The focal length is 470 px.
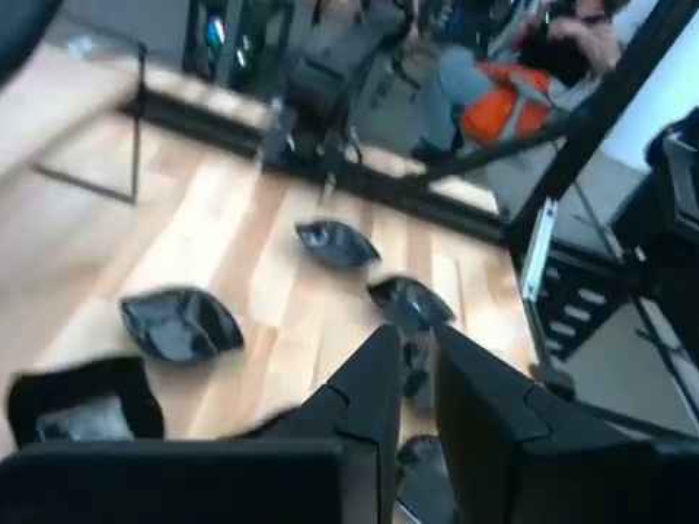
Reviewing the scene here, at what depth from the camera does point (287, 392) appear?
0.43 meters

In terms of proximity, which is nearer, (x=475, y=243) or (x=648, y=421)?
(x=475, y=243)

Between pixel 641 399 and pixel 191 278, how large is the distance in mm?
2055

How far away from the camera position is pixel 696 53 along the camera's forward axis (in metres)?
2.85

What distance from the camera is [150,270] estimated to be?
1.584 feet

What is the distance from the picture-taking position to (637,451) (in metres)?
0.04

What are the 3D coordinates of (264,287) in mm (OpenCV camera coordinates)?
(-91, 27, 513)

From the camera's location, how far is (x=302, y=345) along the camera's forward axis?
0.47 m

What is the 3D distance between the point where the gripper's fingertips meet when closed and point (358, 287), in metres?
0.45

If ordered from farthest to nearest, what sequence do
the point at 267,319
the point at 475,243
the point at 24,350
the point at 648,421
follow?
1. the point at 648,421
2. the point at 475,243
3. the point at 267,319
4. the point at 24,350

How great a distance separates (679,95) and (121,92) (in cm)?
354.8

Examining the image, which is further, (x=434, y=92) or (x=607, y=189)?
(x=607, y=189)

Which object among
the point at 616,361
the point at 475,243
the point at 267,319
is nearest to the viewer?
the point at 267,319

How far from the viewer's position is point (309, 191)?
0.68 metres

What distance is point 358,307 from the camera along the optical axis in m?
0.54

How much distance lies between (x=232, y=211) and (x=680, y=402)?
7.290 ft

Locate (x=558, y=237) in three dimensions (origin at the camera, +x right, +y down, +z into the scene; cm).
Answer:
(35.4, -4.1, 77.9)

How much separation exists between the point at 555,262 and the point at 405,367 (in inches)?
16.35

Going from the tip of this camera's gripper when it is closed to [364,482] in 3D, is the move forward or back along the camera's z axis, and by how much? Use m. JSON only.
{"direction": "back", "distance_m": 0.065}

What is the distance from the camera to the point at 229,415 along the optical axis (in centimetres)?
39.2

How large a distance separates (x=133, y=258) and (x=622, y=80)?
605mm

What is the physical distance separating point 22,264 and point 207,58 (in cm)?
223.1

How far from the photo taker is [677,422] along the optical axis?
1854mm

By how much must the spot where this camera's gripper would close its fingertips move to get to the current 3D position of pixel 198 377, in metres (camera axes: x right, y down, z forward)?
(-0.145, 0.079, 0.301)

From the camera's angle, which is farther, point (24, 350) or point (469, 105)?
point (469, 105)

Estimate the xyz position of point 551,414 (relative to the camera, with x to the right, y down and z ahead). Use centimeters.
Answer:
(2.8, 2.1, 6.3)

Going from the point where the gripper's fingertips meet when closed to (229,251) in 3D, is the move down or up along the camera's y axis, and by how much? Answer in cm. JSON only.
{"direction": "up", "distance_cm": 3.2}
